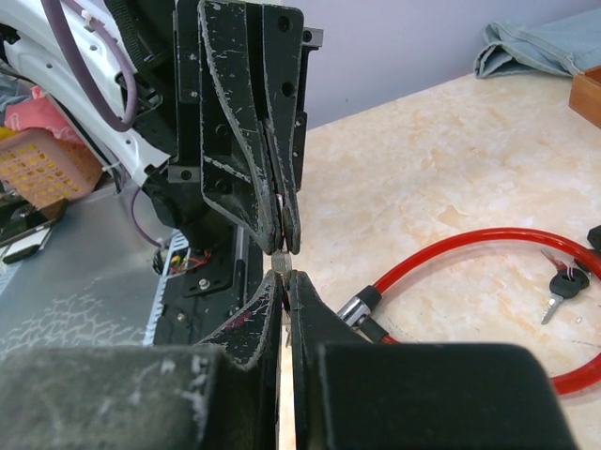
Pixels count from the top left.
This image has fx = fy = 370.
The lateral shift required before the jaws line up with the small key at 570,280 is 24.7 cm to the right.
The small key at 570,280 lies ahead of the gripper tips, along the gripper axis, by 9.3 cm.
